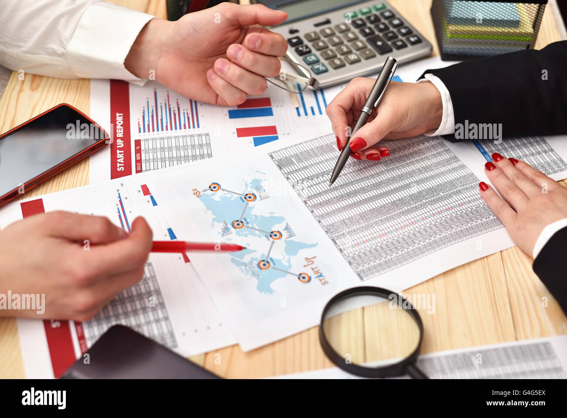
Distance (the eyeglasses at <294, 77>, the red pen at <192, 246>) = 242 millimetres
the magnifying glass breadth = 75 millimetres
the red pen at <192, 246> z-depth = 523 millimetres
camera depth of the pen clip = 619 millimetres
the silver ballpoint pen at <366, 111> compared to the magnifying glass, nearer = the magnifying glass
